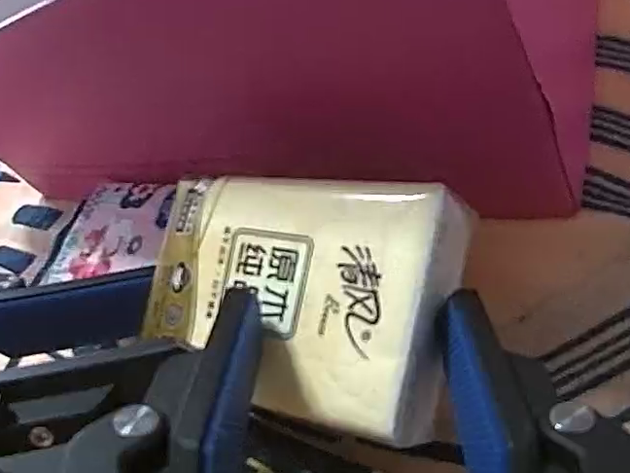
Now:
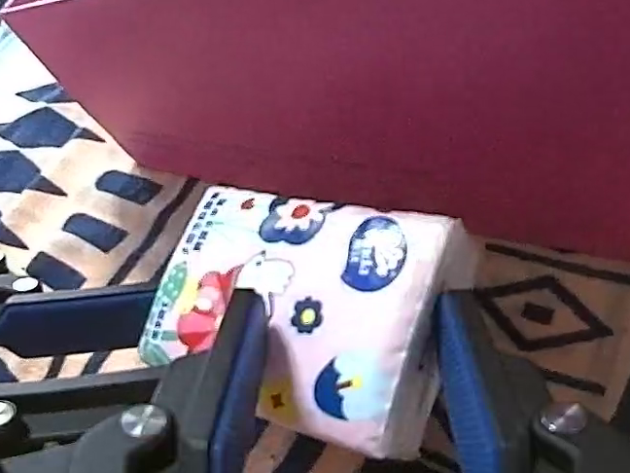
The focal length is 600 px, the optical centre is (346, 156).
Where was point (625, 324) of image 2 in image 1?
hidden
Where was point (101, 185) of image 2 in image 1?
[16, 219]
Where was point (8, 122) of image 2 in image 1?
out of view
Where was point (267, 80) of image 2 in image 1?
[87, 99]
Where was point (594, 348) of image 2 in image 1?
hidden
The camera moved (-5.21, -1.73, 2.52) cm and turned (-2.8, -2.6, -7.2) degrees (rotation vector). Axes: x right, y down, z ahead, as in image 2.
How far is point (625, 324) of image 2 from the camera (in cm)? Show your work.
Match in image 1: hidden, so can't triangulate
Depth by eye ≈ 14.3 cm
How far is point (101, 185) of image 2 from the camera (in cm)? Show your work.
Match in image 1: (16, 219)
Lens distortion: too large to triangulate
Depth by eye ≈ 29.3 cm
